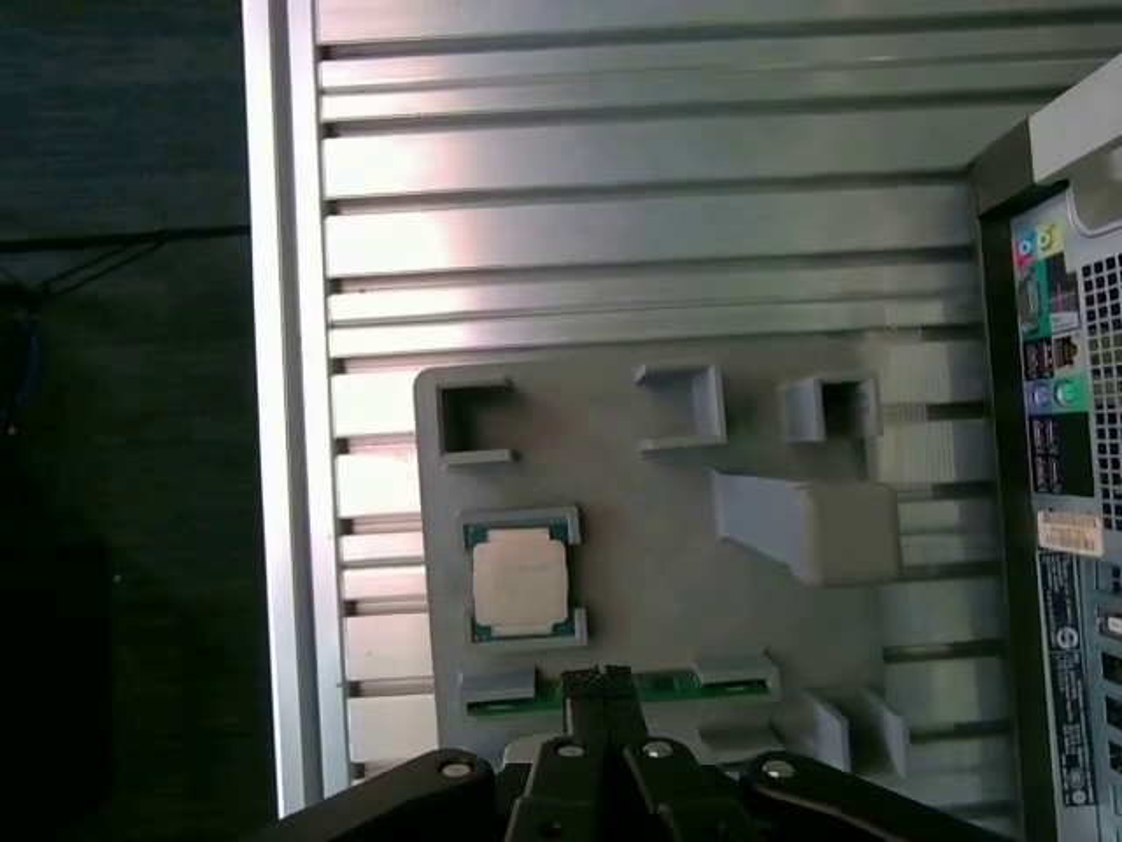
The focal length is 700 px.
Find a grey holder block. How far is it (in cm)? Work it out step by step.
Location: (831, 530)
Edges: (802, 580), (808, 480)
Size in pixels = sqrt((808 - 802)**2 + (580 - 480)**2) = 100 px
Actual size ~ 2.9 cm
Depth = focal length * actual size / size in pixels = 700 * 2.9 / 100 = 20.3 cm
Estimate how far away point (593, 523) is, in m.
0.337
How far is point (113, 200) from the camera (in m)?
1.212
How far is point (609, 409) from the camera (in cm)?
33.9
